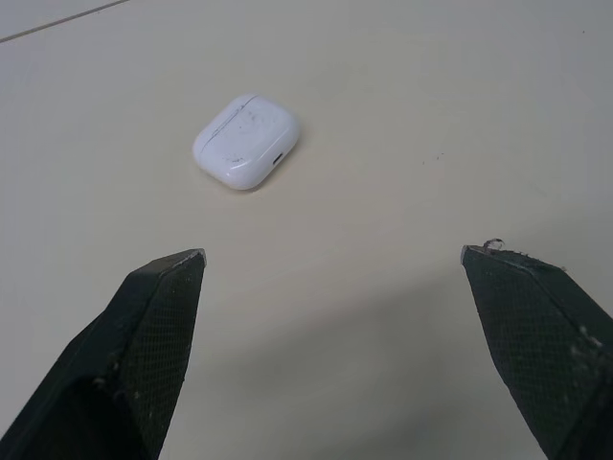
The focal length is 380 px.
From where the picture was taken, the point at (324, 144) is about 0.197 m away.
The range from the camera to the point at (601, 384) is 0.056 m.
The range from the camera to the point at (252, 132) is 0.195 m.
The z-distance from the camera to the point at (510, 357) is 0.079 m.
